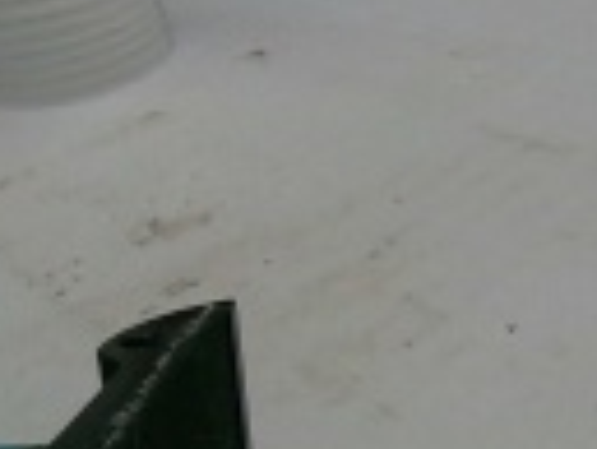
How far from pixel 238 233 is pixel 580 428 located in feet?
0.377

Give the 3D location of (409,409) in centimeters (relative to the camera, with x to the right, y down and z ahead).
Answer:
(2.1, 3.5, 19.0)

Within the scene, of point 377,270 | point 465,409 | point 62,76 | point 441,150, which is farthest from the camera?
point 62,76

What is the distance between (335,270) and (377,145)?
62 millimetres

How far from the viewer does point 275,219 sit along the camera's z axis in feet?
0.870

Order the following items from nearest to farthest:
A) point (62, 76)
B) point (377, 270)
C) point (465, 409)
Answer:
point (465, 409)
point (377, 270)
point (62, 76)

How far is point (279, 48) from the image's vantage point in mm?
371

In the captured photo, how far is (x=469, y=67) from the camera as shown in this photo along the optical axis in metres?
0.323

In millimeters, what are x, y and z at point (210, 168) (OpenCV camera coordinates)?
(-23, -15, 300)

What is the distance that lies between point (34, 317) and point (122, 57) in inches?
5.53

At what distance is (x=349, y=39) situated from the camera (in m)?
0.364

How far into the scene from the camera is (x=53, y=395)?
0.222m

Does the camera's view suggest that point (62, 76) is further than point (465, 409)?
Yes

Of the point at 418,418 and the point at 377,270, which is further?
the point at 377,270

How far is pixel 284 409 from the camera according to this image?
0.654 feet

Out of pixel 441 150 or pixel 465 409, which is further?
pixel 441 150

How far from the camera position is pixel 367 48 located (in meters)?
0.355

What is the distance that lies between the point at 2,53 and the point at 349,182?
5.70 inches

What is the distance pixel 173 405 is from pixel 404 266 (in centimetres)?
15.0

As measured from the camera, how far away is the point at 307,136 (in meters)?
0.305

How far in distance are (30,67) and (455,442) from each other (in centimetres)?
23.1

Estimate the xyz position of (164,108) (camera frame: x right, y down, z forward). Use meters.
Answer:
(-0.041, -0.037, 0.345)

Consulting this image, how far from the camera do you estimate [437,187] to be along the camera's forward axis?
26.1cm
